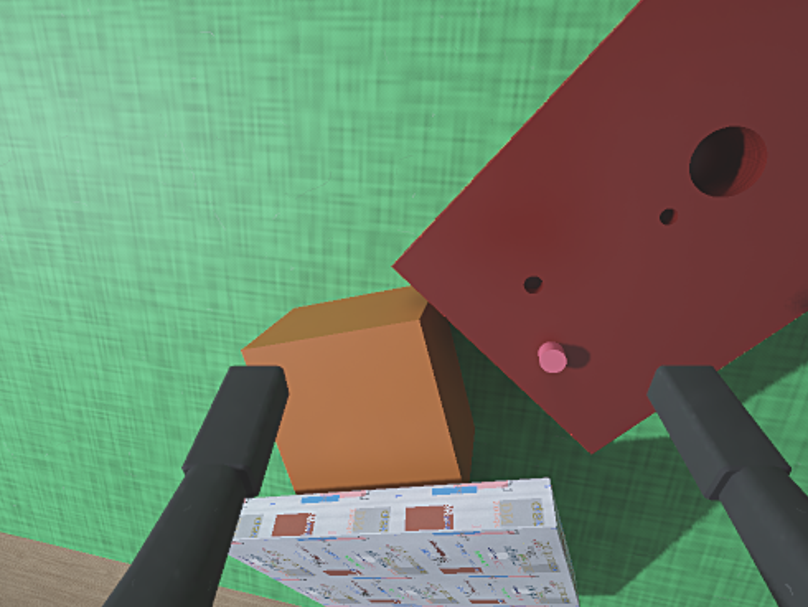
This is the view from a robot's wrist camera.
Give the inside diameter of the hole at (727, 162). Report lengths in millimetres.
23

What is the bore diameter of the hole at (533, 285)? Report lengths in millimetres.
7

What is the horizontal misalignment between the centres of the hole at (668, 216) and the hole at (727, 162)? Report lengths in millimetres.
24

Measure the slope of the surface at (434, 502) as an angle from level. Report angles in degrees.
62

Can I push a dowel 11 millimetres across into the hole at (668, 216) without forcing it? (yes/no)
No.

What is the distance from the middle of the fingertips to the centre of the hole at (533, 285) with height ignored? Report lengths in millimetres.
21

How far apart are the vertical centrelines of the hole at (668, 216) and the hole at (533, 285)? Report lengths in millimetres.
52

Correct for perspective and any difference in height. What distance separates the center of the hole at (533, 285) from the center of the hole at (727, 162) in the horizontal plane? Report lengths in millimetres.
75

